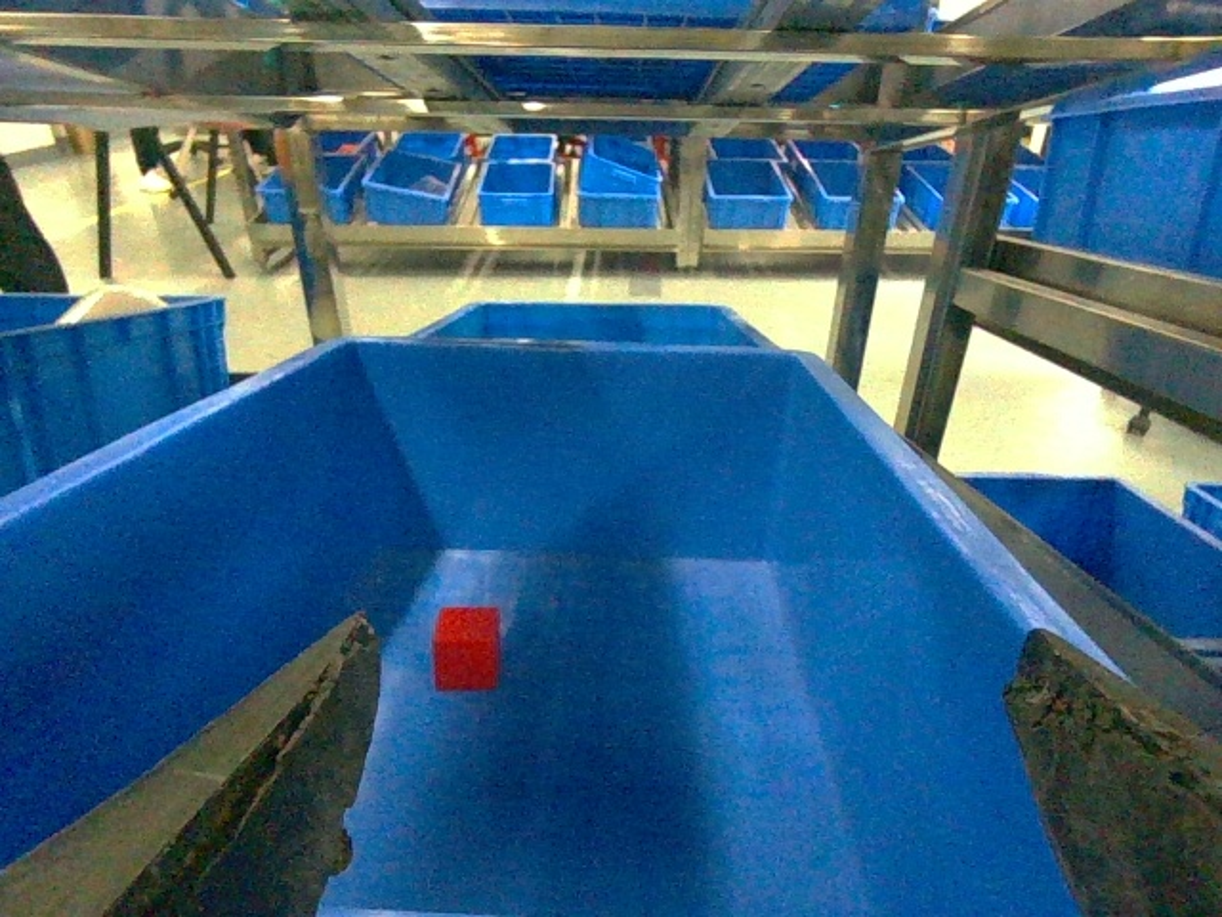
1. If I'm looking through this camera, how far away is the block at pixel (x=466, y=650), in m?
0.435 metres
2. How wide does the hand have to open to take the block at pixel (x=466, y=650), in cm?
3.8 centimetres
